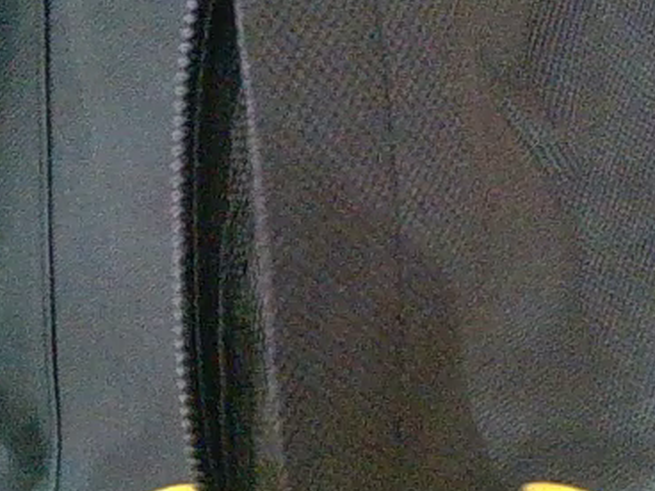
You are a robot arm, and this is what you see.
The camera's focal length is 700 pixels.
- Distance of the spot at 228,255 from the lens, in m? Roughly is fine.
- approximately 0.08 m
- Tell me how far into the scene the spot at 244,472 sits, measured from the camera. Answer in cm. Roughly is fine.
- approximately 8 cm
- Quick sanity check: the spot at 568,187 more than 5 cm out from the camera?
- yes
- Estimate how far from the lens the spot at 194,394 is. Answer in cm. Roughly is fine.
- approximately 8 cm
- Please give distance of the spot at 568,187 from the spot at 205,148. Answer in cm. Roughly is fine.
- approximately 6 cm
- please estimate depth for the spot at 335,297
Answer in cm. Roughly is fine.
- approximately 8 cm
